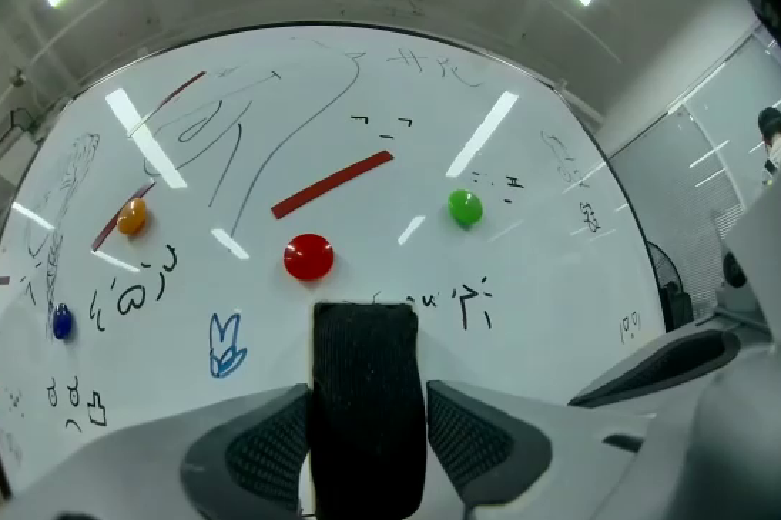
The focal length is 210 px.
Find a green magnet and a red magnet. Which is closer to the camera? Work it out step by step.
Green magnet: pixel (463, 204), depth ≈ 15.0 cm
Red magnet: pixel (308, 252), depth ≈ 12.3 cm
Depths: 12.3 < 15.0
Answer: red magnet
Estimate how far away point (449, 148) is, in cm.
18.0
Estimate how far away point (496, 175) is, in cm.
18.3
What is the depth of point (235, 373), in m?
0.106
